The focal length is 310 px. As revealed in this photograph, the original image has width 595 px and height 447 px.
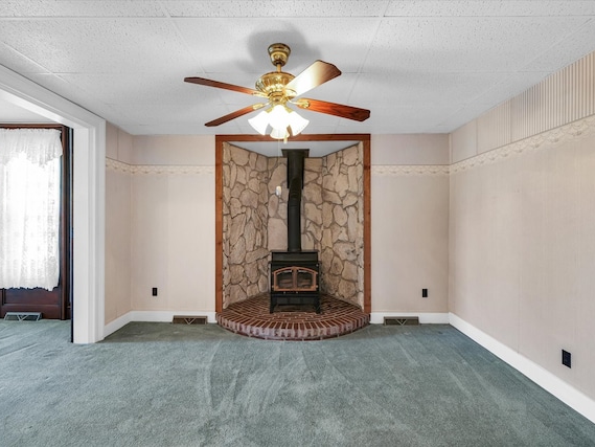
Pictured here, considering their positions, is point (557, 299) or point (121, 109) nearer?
point (557, 299)

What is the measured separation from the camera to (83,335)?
3219 millimetres

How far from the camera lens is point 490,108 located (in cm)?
312

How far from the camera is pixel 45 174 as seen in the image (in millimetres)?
3875

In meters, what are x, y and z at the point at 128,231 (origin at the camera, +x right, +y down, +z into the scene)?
(-2.16, 0.11, 3.87)

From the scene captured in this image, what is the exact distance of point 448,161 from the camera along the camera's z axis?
157 inches

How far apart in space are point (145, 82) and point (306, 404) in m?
2.77

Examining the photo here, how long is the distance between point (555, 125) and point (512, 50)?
2.46ft

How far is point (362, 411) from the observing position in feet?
7.04

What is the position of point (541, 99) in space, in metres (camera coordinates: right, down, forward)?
(1.95, -0.99, 2.54)

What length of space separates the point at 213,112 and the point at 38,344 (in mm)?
3037

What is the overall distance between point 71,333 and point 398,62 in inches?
158

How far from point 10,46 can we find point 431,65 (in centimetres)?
282

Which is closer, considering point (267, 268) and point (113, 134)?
point (113, 134)

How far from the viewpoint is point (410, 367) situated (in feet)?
9.12

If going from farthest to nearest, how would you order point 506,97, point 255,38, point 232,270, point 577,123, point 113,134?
1. point 232,270
2. point 113,134
3. point 506,97
4. point 577,123
5. point 255,38

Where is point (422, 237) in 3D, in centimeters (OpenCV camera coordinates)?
(158, 17, 397)

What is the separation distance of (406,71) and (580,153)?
1326mm

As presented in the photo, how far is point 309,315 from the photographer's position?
3804 mm

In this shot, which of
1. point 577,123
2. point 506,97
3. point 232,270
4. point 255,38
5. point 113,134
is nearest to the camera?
point 255,38

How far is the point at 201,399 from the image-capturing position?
2.26m

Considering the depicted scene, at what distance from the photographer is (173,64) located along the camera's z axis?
2.19m

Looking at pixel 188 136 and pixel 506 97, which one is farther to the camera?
pixel 188 136
